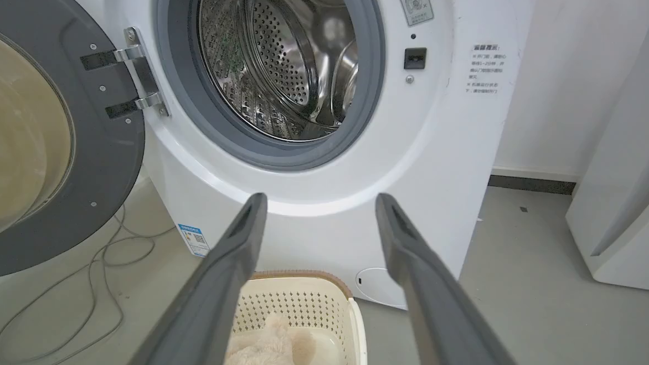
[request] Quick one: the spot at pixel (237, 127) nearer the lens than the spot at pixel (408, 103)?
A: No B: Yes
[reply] A
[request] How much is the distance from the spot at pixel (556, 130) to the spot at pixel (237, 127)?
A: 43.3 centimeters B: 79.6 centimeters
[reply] B
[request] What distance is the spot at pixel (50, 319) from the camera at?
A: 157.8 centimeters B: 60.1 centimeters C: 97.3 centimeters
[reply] B
